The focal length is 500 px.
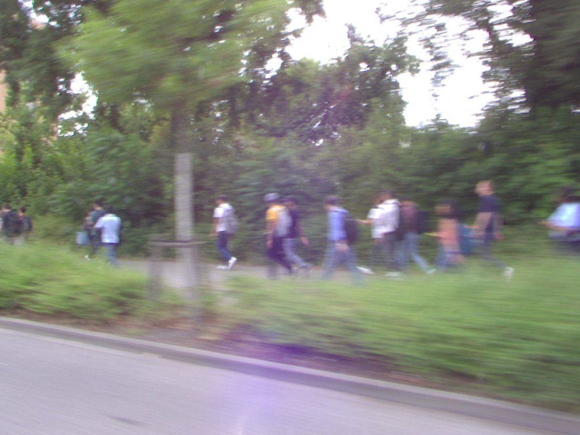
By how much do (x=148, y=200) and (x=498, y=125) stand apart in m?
10.2

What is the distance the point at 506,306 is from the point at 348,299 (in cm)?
156

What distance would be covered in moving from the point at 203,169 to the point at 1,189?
49.5 ft

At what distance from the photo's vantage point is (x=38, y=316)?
7.35 metres

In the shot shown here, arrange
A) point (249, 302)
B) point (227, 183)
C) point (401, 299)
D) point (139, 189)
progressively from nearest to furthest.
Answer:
1. point (401, 299)
2. point (249, 302)
3. point (227, 183)
4. point (139, 189)

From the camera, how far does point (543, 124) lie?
10.8 meters

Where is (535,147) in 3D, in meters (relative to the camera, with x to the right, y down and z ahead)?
(5.03, -1.38, 10.22)

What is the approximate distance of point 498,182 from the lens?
10.9m

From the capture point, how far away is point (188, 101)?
667 centimetres

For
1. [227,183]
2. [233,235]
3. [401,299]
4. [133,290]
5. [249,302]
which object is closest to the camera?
[401,299]

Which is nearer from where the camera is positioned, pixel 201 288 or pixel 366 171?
pixel 201 288

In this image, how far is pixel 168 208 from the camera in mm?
15232

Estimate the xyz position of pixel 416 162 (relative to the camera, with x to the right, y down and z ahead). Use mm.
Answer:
(2851, -1181, 11260)

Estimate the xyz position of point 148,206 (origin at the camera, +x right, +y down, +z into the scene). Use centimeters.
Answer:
(-446, -35, 1578)

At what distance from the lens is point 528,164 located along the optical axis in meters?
11.5

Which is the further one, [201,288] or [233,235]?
[233,235]

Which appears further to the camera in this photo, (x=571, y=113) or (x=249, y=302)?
(x=571, y=113)

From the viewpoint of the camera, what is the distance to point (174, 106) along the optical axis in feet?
20.9

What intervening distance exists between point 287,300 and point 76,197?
13.8 m

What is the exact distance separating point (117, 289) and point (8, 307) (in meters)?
2.20

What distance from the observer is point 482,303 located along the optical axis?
438 cm

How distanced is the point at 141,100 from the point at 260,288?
2635mm

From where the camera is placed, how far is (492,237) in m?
8.97
